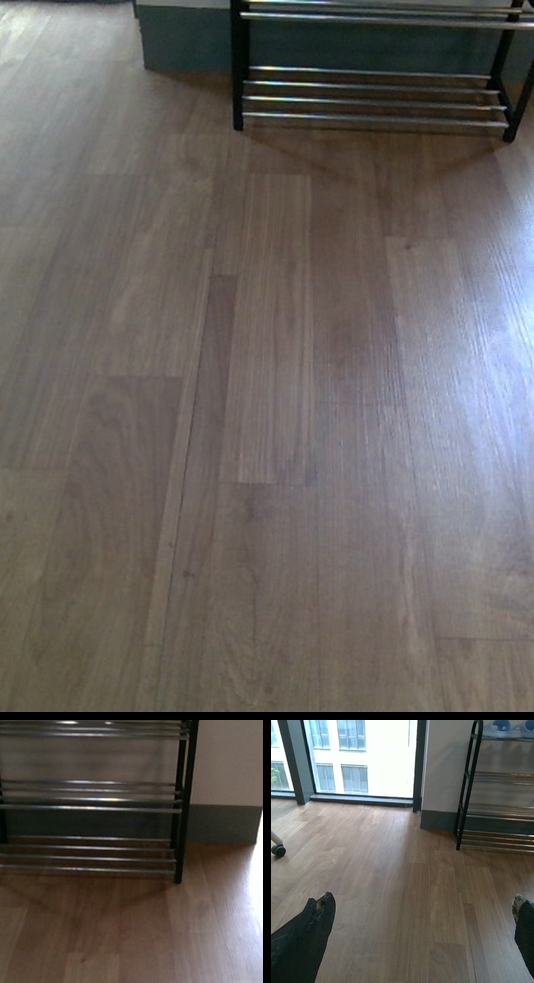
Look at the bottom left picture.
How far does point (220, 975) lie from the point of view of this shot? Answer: 822 millimetres
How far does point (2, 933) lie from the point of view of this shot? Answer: 906 millimetres
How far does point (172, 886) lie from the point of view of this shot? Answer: 1104 millimetres
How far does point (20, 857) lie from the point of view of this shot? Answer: 1188 millimetres
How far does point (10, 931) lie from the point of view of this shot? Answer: 911 millimetres
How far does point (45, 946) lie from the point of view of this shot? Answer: 877 millimetres
